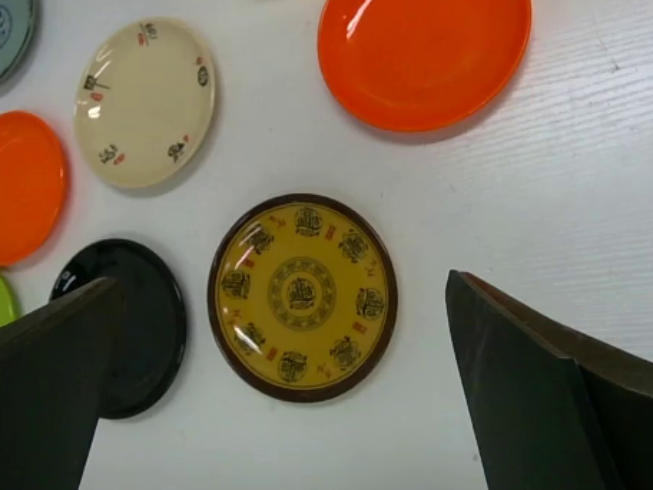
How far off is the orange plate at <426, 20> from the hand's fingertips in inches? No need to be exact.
13 in
